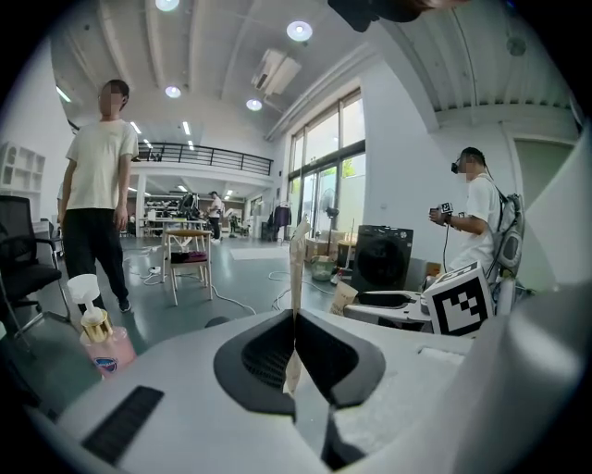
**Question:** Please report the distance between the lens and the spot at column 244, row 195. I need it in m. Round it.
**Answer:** Estimated at 6.84 m.

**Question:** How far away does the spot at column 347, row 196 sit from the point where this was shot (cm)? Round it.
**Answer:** The spot at column 347, row 196 sits about 302 cm away.

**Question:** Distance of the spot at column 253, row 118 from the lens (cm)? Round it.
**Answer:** 474 cm, roughly.

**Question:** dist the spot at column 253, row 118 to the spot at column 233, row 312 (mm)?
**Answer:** I get 6932 mm.

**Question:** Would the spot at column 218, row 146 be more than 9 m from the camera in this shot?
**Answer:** No.

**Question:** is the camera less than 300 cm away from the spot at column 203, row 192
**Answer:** No.

